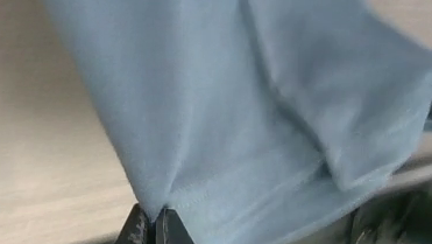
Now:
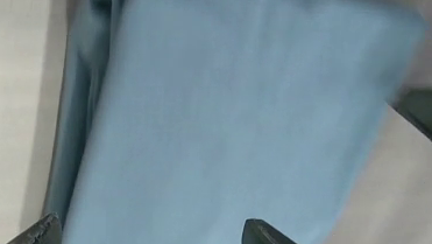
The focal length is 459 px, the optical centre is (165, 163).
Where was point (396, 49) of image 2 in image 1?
out of view
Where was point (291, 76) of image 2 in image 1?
out of view
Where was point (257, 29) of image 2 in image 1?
out of view
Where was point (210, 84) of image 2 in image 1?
out of view
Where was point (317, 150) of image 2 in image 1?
out of view
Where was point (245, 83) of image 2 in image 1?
out of view
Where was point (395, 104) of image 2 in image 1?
out of view
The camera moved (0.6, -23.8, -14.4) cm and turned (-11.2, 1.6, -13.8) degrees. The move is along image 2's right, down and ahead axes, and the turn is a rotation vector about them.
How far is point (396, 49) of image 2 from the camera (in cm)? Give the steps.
Same point in image 1: out of view, so can't triangulate
Estimated depth ≈ 35.6 cm
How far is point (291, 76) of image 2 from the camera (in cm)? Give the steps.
Same point in image 1: out of view, so can't triangulate
Estimated depth ≈ 31.4 cm
